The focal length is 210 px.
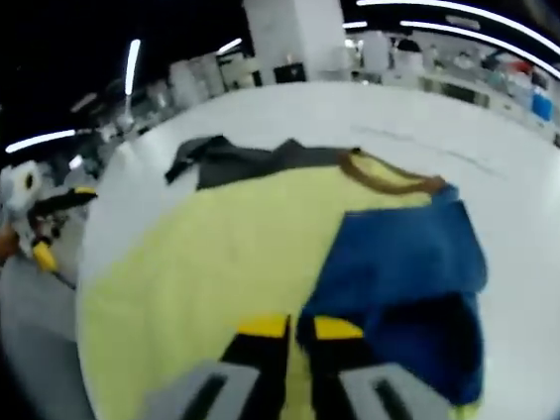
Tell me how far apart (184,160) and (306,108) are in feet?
1.183

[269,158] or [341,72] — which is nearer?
[269,158]

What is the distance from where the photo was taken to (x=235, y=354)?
0.066 metres

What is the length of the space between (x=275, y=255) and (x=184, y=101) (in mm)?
6449

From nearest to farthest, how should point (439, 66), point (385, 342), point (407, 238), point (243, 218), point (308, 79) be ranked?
point (385, 342) < point (407, 238) < point (243, 218) < point (308, 79) < point (439, 66)

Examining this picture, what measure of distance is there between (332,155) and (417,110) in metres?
0.371

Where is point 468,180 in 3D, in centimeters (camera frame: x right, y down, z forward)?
(23.9, -4.1, 18.3)

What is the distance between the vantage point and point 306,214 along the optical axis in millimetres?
196

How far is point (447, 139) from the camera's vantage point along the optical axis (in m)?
0.272

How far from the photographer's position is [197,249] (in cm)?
19.5

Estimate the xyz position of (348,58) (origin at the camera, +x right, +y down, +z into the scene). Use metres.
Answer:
(0.769, -1.819, 1.902)

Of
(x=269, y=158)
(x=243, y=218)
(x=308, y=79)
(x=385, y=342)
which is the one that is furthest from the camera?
(x=308, y=79)

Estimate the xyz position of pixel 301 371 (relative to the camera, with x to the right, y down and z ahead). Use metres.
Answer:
(0.011, 0.095, 0.095)

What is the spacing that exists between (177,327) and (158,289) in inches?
2.01

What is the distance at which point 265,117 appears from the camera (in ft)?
1.768

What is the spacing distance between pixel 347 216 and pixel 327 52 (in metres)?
3.058

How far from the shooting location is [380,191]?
0.643 feet

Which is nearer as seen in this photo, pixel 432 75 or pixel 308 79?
pixel 432 75

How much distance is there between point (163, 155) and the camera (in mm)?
536

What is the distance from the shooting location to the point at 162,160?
0.491m

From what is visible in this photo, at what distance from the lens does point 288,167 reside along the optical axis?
0.268 metres

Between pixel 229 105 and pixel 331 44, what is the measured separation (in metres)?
2.433

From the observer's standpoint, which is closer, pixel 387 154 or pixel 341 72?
pixel 387 154
